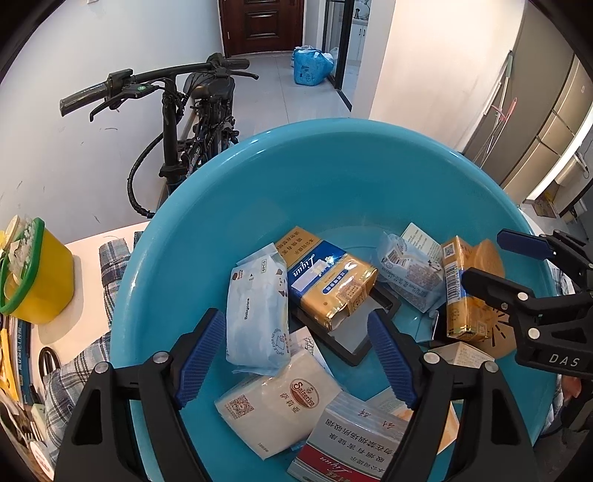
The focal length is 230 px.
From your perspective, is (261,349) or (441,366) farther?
(261,349)

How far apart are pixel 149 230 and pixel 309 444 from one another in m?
0.16

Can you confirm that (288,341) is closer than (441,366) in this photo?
No

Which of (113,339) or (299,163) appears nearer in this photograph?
(113,339)

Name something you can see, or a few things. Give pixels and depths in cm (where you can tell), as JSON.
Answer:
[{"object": "pale blue wipes pack", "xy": [258, 315], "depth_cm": 14.0}, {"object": "gold-and-blue pack", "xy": [326, 278], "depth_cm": 16.0}, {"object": "plaid cloth", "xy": [111, 260], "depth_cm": 17.6}, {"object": "blue basin", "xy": [334, 178], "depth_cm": 18.2}, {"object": "bicycle", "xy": [193, 122]}, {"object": "white tissue pack", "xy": [282, 404], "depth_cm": 11.6}]

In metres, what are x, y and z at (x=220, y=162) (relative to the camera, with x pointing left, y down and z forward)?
(0.052, -0.060, 0.142)

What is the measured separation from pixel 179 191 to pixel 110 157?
0.86 m

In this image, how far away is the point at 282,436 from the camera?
0.11m

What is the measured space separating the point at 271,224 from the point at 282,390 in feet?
0.40

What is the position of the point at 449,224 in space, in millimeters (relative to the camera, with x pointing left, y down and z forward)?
(-149, -26, 185)

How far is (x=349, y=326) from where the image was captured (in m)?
0.18

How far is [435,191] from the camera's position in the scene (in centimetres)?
17.7

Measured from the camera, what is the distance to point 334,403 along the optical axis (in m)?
0.10

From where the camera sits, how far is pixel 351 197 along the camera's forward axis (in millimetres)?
195

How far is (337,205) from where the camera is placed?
0.651ft

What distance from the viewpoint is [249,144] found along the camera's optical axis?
150mm

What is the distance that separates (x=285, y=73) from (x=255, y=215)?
8.846ft

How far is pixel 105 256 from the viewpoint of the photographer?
174 mm
